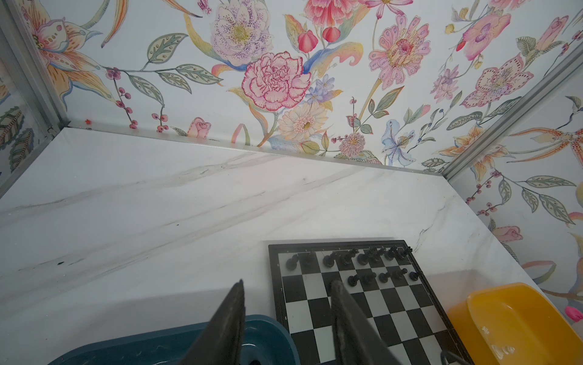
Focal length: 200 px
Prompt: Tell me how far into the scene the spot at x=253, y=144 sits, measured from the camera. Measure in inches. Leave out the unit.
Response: 22.8

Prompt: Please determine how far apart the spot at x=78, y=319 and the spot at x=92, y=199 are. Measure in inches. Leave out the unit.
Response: 6.7

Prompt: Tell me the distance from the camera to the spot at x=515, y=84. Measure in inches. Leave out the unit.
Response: 23.4

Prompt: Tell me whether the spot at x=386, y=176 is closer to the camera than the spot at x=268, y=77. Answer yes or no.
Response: no

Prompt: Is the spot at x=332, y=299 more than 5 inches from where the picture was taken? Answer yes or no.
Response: no

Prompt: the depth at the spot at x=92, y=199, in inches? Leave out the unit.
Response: 13.2

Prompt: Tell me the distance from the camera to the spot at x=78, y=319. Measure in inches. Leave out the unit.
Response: 9.5

